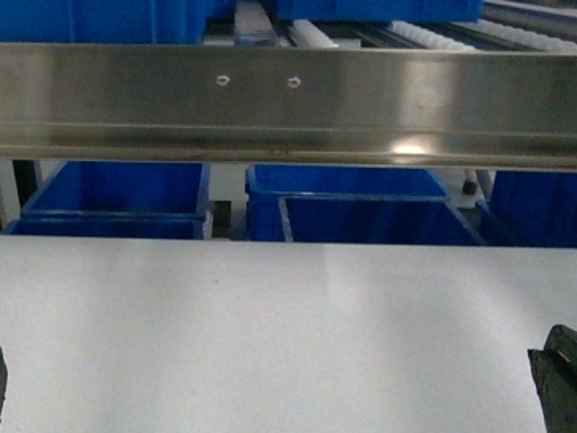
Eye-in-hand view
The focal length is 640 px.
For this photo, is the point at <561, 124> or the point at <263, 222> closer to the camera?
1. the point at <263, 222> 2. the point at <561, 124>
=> 2.
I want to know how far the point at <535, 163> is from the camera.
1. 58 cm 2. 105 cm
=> 1.
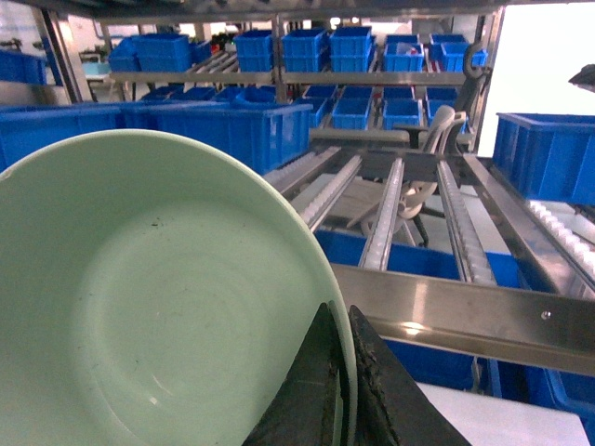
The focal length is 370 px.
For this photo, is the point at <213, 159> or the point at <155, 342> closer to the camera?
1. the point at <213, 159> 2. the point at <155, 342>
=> 1.
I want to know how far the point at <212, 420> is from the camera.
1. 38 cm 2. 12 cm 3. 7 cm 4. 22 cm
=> 2.
